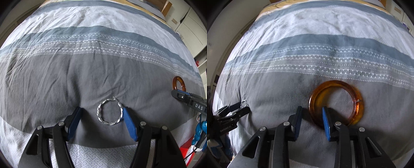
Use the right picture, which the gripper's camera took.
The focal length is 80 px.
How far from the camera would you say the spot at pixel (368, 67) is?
11.0cm
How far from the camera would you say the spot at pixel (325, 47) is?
14.2cm
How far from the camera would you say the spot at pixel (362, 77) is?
10.9cm
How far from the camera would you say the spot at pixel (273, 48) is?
18.3cm
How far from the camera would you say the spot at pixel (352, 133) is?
6.3cm
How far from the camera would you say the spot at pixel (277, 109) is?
12.4cm
